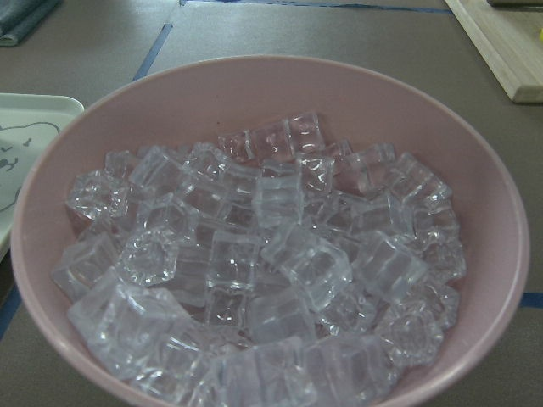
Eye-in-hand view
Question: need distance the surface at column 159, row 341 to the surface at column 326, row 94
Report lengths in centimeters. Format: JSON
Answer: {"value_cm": 16.7}

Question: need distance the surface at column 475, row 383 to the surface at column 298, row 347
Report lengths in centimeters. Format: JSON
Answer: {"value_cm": 12.4}

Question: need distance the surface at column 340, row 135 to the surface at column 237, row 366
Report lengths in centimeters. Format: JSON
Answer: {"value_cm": 15.7}

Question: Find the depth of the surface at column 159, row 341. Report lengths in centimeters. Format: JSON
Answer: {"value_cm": 13.7}

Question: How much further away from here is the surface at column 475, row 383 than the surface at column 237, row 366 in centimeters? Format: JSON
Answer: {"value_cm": 7.4}

